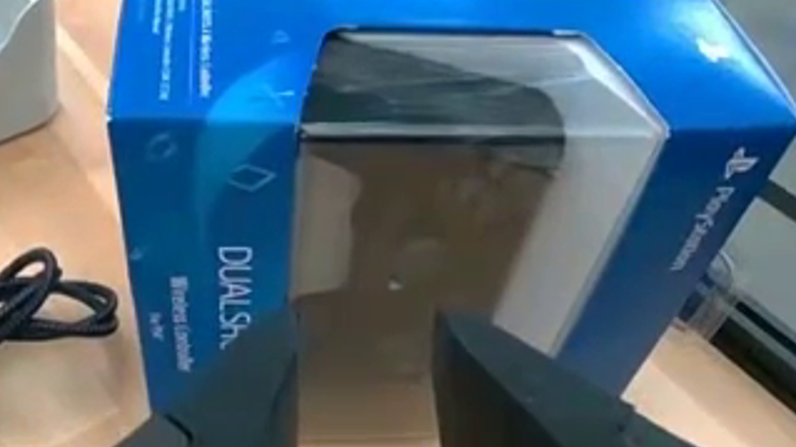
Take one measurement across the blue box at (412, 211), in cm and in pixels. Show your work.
Physical size ≈ 18.1 cm
Edge pixels: (121, 206), (737, 218)
Size in pixels = √((737 − 121)² + (218 − 206)²) = 616 px
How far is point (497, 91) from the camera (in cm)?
22.1
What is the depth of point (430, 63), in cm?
22.5
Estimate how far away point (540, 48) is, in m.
0.23
